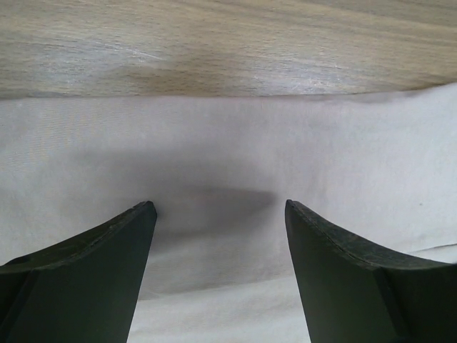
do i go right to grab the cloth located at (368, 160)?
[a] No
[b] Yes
b
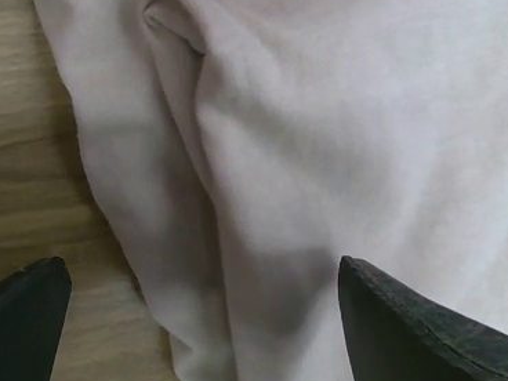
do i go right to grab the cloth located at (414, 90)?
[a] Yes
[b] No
a
